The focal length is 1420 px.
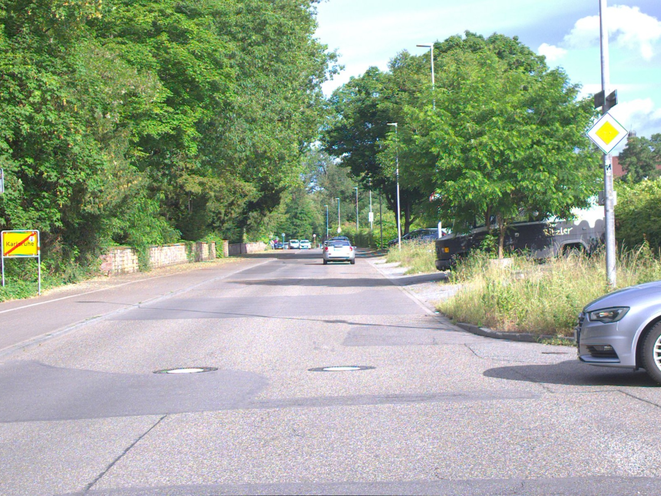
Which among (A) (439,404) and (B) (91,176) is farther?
(B) (91,176)

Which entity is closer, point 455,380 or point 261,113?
point 455,380

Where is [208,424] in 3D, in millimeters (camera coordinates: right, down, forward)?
(-967, 1385, 11171)

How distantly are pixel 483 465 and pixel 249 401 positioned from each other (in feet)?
14.9

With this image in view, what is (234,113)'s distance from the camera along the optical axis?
66153 mm

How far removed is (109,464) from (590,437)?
3.25 meters

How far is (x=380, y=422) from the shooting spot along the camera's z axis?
1074cm

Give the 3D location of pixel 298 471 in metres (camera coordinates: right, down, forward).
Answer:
(-0.20, 1.36, 8.67)

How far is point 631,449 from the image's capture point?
909 centimetres

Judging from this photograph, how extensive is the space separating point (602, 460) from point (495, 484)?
102 cm

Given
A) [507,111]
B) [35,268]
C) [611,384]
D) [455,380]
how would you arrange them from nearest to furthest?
1. [611,384]
2. [455,380]
3. [507,111]
4. [35,268]

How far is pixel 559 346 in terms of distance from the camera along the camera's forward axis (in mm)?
18932

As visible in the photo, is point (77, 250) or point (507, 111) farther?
point (77, 250)

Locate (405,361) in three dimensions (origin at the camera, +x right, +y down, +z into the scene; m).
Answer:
(0.91, 1.37, 17.21)

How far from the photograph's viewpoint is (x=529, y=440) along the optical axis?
9666mm

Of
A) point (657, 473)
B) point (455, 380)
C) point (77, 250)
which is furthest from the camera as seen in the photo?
point (77, 250)

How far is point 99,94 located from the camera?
41.6m

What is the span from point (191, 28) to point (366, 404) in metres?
45.0

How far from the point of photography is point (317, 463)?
885cm

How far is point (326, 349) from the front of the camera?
19145 millimetres

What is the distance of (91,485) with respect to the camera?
27.5 feet

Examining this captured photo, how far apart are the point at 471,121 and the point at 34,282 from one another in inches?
504

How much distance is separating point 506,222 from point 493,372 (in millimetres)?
27258
